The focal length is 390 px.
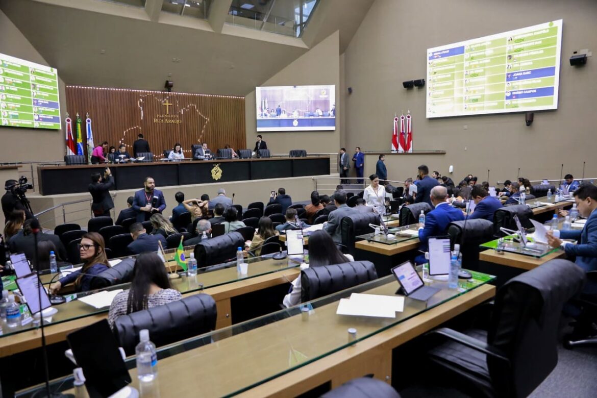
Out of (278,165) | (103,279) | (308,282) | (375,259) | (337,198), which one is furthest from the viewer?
(278,165)

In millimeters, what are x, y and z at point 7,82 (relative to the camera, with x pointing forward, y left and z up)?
(9016, 6669, 2664)

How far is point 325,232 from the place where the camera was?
2906mm

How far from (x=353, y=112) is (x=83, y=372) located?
49.1ft

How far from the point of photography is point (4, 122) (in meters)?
9.07

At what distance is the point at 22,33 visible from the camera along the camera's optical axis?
9844 mm

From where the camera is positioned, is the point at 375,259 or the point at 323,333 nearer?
the point at 323,333

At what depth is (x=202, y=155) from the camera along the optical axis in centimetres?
1138

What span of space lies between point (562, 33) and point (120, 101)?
12.9m

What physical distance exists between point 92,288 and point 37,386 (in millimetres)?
1410

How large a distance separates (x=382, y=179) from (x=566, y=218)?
825 centimetres

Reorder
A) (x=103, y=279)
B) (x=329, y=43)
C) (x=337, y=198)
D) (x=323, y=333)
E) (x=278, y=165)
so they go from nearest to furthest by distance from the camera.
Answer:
1. (x=323, y=333)
2. (x=103, y=279)
3. (x=337, y=198)
4. (x=278, y=165)
5. (x=329, y=43)

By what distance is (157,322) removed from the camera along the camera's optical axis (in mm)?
1836

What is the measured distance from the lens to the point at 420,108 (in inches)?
516

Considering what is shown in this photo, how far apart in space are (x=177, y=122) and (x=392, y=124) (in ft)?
25.4

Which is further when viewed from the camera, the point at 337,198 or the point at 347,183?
the point at 347,183

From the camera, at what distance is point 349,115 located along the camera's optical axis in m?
15.8

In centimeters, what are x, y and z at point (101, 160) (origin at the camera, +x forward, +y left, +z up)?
(1080, 542, 105)

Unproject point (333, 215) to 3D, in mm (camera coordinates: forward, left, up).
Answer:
(4793, -433, -196)

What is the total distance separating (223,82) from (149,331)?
1334 centimetres

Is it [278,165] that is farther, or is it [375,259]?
[278,165]

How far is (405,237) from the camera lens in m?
4.39

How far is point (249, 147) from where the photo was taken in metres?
15.3
